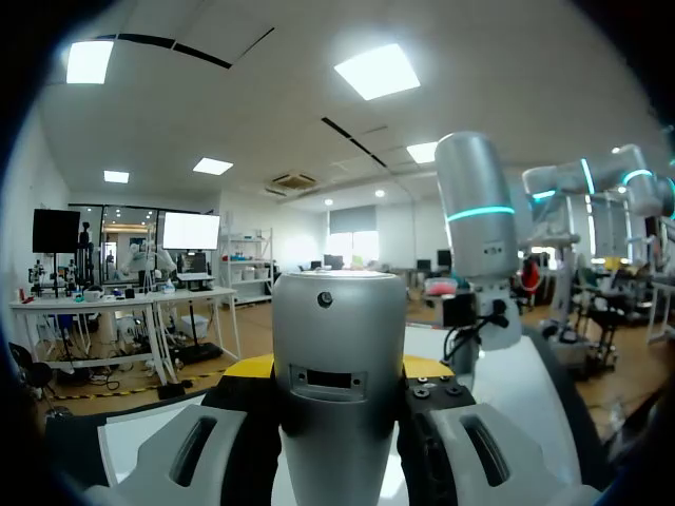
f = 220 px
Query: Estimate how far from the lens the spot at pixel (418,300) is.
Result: 425.5 centimetres
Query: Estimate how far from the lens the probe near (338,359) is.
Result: 7.0 centimetres
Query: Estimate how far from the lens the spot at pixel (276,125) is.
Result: 228.3 centimetres
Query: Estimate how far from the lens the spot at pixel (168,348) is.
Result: 174.7 centimetres
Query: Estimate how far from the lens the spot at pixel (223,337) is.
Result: 252.6 centimetres
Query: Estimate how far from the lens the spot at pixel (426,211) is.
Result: 501.1 centimetres
